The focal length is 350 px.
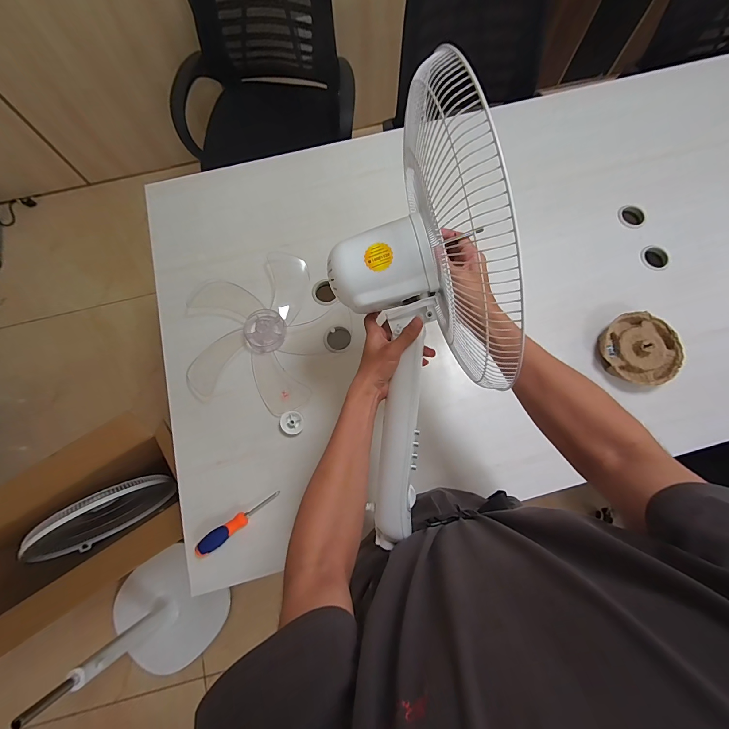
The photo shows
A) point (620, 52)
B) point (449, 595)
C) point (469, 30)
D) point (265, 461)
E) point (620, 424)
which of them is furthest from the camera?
point (620, 52)

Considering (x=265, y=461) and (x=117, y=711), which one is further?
(x=117, y=711)

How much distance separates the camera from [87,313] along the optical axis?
163.0cm

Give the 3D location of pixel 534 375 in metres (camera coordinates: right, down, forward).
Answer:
(0.213, 0.014, 0.432)

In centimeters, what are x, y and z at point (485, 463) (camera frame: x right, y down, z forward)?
(26.1, 21.2, 74.4)

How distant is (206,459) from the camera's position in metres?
0.719

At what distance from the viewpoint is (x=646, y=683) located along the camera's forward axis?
7.46 inches

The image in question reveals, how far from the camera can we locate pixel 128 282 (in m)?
1.750

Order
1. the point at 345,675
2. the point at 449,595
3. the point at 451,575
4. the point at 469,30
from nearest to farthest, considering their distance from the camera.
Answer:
the point at 345,675 → the point at 449,595 → the point at 451,575 → the point at 469,30

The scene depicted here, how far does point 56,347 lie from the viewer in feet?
5.155

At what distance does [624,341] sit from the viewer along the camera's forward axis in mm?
754

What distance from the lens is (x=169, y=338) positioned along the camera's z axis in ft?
2.568

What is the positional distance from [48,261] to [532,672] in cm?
233.9

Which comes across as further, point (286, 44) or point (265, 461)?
point (286, 44)

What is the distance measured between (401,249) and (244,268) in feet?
1.728

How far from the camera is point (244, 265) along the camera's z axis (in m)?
0.859

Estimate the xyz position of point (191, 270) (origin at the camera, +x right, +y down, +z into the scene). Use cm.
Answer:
(-42.3, -23.1, 84.8)

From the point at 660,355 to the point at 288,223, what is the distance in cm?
91.7

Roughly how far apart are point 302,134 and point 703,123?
56.27 inches

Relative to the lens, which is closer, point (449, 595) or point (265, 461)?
point (449, 595)

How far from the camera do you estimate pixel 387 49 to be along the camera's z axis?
54.61 inches

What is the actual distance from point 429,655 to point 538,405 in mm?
302

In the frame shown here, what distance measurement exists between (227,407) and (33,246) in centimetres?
177.0
